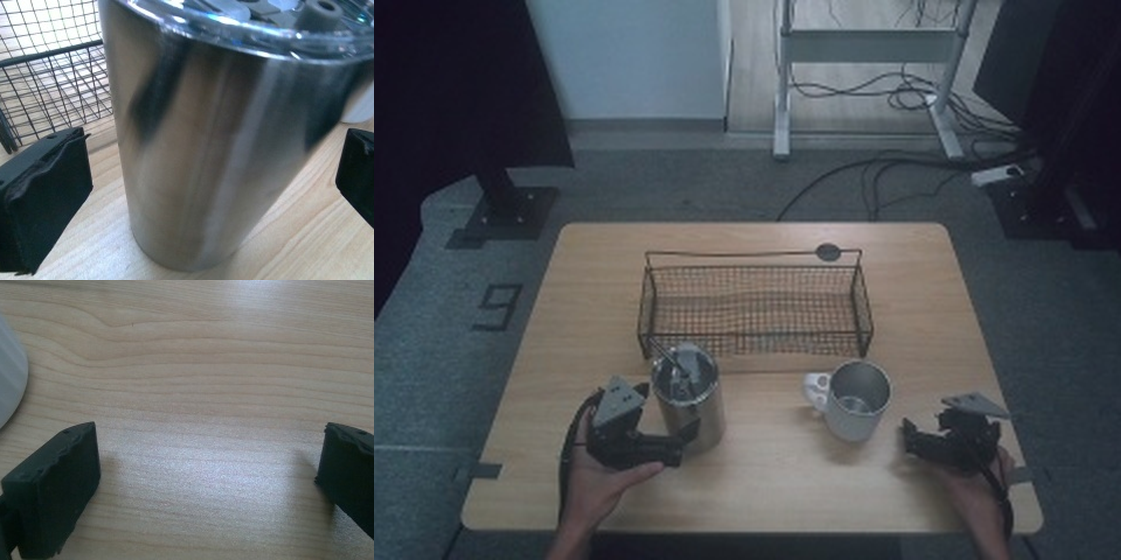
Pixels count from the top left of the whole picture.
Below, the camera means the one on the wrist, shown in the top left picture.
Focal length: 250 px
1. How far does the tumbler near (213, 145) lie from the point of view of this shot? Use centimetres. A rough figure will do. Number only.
8
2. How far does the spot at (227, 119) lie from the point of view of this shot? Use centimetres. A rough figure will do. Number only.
7
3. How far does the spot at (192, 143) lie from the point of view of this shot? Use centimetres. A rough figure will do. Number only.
8
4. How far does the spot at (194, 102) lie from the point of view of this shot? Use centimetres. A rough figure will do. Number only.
7
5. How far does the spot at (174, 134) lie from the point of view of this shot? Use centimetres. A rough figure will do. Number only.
8
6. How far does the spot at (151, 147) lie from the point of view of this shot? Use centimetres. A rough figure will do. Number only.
9
